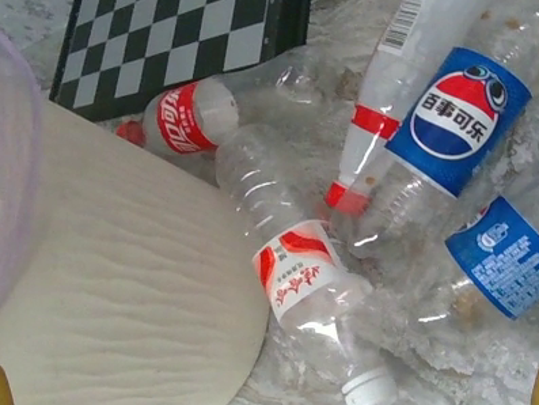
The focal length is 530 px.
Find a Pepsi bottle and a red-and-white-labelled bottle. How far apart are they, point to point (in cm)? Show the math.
Pepsi bottle: pixel (456, 112), depth ≈ 31.3 cm
Red-and-white-labelled bottle: pixel (300, 276), depth ≈ 34.0 cm
Gap in the image plane ≈ 13.6 cm
Depth gap = 34.0 - 31.3 = 2.7 cm
Straight-line distance = √(gap in the image plane² + depth gap²) = √(13.6² + 2.7²) = 13.9 cm
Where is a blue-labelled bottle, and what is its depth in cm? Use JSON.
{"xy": [509, 256], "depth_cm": 27.2}
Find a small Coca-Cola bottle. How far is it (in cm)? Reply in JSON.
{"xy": [188, 118], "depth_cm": 46.4}
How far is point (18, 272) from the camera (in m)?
0.25
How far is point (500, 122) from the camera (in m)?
0.32
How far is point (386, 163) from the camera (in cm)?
35.9
